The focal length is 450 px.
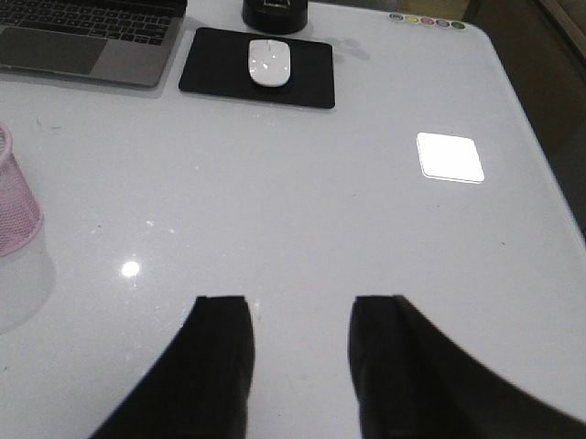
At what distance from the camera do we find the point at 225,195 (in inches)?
19.22

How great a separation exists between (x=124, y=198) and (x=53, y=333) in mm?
151

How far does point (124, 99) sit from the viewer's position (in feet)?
1.857

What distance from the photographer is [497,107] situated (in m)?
0.655

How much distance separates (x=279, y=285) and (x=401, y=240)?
0.143m

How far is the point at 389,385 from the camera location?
84 millimetres

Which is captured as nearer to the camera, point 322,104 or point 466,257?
point 466,257

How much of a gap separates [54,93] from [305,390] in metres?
0.457

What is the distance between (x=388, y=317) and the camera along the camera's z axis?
0.338 feet

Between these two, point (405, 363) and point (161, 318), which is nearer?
point (405, 363)

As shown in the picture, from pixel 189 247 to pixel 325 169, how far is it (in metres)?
0.187

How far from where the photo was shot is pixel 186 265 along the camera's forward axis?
0.427 m

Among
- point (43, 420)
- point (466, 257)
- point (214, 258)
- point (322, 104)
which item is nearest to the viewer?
point (43, 420)

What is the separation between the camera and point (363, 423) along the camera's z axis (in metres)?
0.093

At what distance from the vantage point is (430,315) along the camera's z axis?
42.6 centimetres

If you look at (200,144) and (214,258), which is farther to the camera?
(200,144)

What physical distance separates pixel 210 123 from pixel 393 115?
0.246 metres

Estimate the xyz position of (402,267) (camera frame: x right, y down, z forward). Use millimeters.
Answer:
(114, 59, 457)

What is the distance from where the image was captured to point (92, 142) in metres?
0.513

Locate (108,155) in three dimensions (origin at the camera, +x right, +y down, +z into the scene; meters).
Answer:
(-0.202, -0.060, 0.504)

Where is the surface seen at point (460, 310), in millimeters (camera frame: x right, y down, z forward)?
(162, 97, 433)

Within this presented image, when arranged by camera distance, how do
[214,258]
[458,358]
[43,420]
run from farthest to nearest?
[214,258] > [43,420] > [458,358]

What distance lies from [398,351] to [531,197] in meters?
0.527
